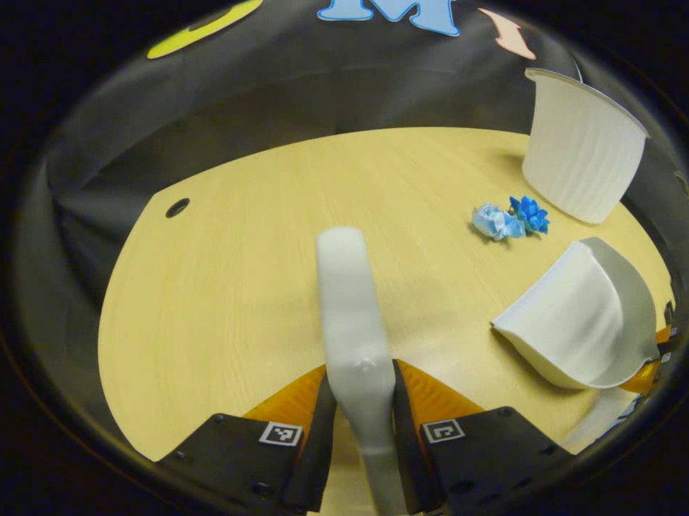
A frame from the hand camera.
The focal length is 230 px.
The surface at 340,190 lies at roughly 11.7 inches from the camera.
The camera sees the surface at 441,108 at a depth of 16.3 inches.
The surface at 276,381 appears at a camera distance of 5.8 inches.
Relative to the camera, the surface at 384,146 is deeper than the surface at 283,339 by 8.3 inches.
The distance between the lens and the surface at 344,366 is 4.2 inches.
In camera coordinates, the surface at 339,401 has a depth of 4.0 inches.
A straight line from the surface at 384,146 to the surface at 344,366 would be 16.4 inches long.
